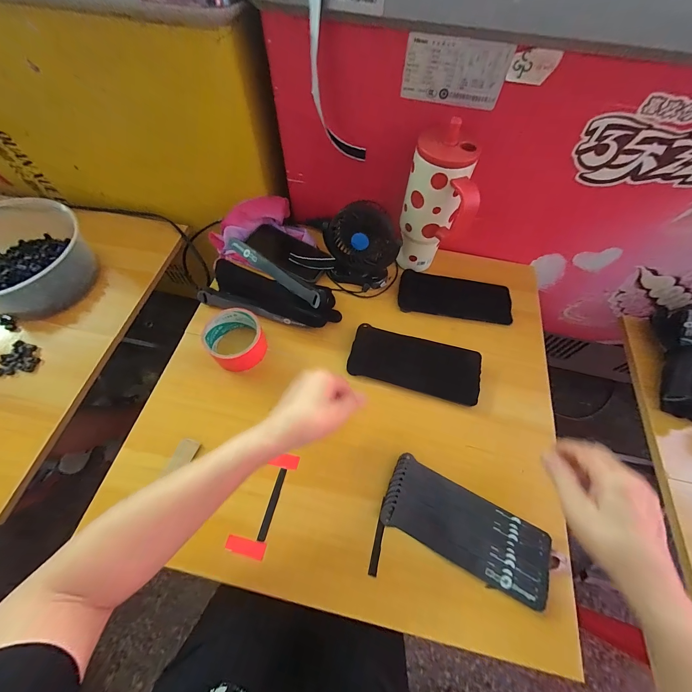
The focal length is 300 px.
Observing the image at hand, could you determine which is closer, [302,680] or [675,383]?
[302,680]

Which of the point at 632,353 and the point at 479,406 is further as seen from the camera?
the point at 632,353

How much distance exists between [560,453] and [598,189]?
0.47 meters

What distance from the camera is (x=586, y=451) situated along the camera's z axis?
0.30 metres

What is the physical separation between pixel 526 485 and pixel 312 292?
0.41m

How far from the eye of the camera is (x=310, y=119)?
1.500 feet

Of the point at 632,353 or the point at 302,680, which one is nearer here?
the point at 302,680

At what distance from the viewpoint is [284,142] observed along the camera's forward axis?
515 mm

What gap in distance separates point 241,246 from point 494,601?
598 mm

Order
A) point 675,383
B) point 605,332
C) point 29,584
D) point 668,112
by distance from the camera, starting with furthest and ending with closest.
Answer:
point 605,332
point 675,383
point 668,112
point 29,584

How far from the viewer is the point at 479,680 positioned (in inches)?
28.17

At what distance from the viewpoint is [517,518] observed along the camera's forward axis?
1.218ft

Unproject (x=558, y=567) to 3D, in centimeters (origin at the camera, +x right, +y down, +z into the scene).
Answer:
(25.3, 26.3, 35.2)

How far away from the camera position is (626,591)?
234mm

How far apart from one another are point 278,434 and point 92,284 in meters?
0.60

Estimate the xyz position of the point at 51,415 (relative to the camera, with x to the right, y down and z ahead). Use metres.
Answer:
(-0.566, 0.133, 0.570)

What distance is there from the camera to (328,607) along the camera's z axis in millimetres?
346

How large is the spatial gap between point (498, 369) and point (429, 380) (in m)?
0.12

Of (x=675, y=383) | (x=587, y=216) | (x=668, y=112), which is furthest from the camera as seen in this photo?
(x=587, y=216)

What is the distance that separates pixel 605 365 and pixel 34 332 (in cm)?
141.0

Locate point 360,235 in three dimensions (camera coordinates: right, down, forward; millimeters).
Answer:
(22, -172, 464)

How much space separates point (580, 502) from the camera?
0.27m

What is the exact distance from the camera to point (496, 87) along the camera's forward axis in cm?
37.2
